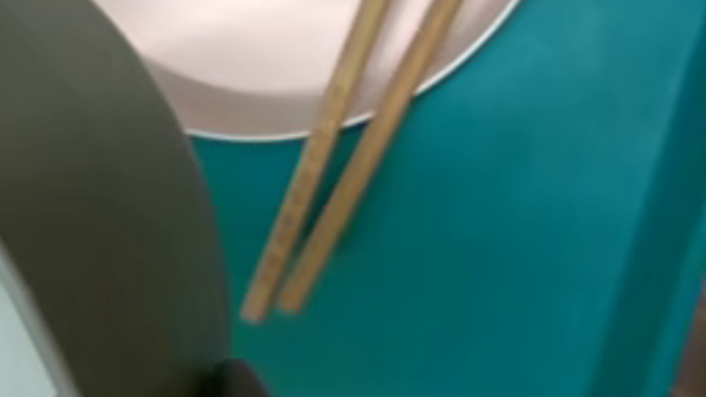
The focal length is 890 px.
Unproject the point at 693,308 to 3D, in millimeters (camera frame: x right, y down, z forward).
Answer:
(86, 27, 260)

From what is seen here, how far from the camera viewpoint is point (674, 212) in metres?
0.27

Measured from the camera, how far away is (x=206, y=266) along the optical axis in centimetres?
10.1

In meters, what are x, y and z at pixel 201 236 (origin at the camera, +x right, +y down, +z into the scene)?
(-0.018, 0.004, 0.102)

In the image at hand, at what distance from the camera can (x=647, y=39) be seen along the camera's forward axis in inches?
10.61

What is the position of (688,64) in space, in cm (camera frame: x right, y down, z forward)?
(9.1, -3.8, 26.8)

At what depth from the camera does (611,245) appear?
0.901 feet

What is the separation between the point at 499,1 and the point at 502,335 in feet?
0.32

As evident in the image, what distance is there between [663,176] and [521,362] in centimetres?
6.6

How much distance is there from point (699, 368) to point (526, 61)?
9.5cm

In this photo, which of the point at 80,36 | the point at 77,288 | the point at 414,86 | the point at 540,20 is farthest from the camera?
the point at 540,20

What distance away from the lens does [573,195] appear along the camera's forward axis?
0.28 meters

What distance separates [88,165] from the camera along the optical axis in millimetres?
81

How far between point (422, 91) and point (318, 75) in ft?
0.10

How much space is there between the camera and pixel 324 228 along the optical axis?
0.840ft

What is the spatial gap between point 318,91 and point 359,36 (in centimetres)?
2.8

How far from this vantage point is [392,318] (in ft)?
0.94

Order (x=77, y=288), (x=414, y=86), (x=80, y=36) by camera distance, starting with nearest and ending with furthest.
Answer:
(x=77, y=288) < (x=80, y=36) < (x=414, y=86)

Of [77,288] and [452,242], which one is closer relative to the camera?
[77,288]

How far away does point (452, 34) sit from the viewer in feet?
0.84

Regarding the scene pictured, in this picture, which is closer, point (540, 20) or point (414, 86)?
point (414, 86)
